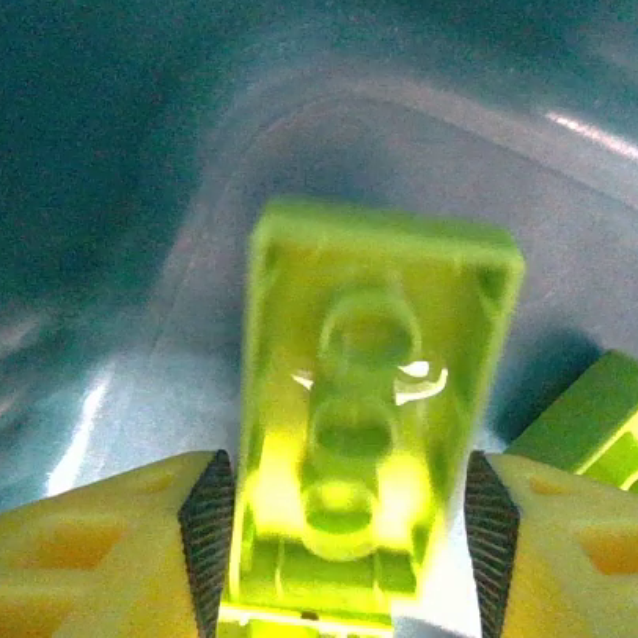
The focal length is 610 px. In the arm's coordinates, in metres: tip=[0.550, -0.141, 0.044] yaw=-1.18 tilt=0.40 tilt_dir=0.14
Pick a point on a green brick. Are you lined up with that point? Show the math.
Green brick: at (365, 418)
Where the gripper would land: (349, 484)
Offset right in the picture ≈ 0.002 m
Offset up in the picture ≈ 0.012 m
Picture right, in the arm's axes = (cos(yaw), sin(yaw)) = (cos(-1.18), sin(-1.18)) = (0.381, -0.925)
Picture up, in the arm's axes = (-sin(yaw), cos(yaw)) = (0.925, 0.381)
Move = offset right × picture right + offset up × picture up = 0.002 × (0.381, -0.925) + 0.012 × (0.925, 0.381) = (0.012, 0.003) m
Goal = tip + move = (0.550, -0.141) + (0.012, 0.003) = (0.562, -0.138) m
Length of the move = √(0.012² + 0.003²) = 0.012 m
Lined up (within 0.02 m)? 0.012 < 0.02, so yes
